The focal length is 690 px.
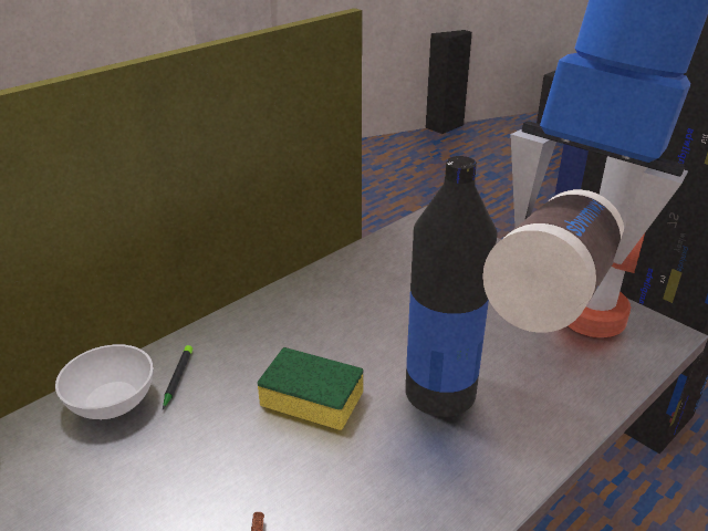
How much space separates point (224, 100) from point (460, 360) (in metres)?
0.579

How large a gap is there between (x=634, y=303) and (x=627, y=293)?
82.9 centimetres

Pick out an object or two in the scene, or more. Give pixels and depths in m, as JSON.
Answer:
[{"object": "bottle", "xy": [553, 261], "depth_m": 0.356}, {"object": "pen", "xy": [177, 375], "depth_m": 0.866}, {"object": "bowl", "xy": [105, 381], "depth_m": 0.862}]

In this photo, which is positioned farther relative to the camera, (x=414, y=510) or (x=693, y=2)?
(x=414, y=510)

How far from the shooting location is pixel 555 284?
0.359 meters

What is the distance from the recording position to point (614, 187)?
2.743ft

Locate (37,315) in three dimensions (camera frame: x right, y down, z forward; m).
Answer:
(-0.465, 0.074, 1.008)

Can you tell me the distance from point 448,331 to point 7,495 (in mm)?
501

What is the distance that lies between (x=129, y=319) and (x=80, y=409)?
36.4 cm

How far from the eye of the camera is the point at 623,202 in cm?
84.1

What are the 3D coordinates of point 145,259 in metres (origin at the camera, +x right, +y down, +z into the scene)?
(-0.334, -0.010, 1.100)

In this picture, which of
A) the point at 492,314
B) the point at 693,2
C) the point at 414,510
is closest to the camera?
the point at 693,2

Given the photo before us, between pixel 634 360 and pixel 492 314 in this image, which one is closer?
pixel 634 360

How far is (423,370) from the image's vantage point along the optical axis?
0.791 m

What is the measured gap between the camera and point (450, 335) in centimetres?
75.0

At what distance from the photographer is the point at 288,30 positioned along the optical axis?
1.111 metres

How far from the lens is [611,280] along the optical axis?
0.905m

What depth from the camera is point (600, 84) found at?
368 mm
